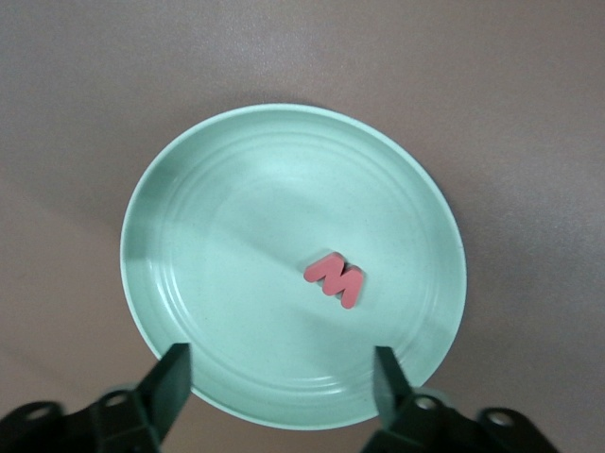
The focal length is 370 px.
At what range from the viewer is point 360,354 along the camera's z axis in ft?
0.771

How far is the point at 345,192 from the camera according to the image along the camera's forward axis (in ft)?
0.689

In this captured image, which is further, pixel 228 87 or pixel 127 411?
pixel 228 87

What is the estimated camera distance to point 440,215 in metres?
0.188

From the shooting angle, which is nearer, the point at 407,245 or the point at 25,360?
the point at 407,245

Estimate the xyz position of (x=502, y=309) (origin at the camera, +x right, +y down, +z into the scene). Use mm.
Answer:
(120, 48, 221)

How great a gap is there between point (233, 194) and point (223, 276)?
2.16 inches

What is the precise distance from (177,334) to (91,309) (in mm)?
78

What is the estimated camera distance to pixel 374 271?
0.723 feet

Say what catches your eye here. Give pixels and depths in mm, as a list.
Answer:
- green plate (189, 217): 227 mm

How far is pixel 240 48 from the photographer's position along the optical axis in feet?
0.669

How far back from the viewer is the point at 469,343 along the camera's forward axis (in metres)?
0.230

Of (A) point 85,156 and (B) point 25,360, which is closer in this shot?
(A) point 85,156

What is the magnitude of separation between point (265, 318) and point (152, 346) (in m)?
0.073

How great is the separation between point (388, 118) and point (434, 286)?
97mm

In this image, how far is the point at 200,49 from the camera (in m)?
0.207

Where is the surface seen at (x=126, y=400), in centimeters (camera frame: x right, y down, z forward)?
(-5.5, 5.2, 11.1)

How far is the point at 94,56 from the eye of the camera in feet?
0.715
